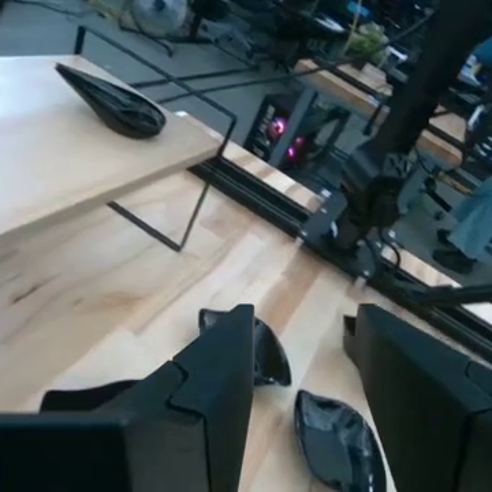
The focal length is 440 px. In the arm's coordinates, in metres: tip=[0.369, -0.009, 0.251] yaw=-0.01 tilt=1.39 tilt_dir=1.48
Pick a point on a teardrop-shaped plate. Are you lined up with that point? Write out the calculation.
Teardrop-shaped plate: at (334, 431)
Where the gripper would land if lowered vertically: below the picture
Gap right in the picture ~ 0.145 m
Gap up in the picture ~ 0.165 m
Picture right, in the arm's axes = (cos(yaw), sin(yaw)) = (cos(-0.01), sin(-0.01)) = (1.000, -0.010)
Picture up, in the arm's axes = (-sin(yaw), cos(yaw)) = (0.010, 1.000)
Move = gap right * picture right + gap up * picture up = 0.145 * (1.000, -0.010) + 0.165 * (0.010, 1.000) = (0.147, 0.164) m
Goal = tip + move = (0.369, -0.009) + (0.147, 0.164) = (0.516, 0.155) m
Length of the move = sqrt(0.147**2 + 0.164**2) = 0.220 m
Lined up (within 0.02 m)? 0.220 >= 0.02, so no
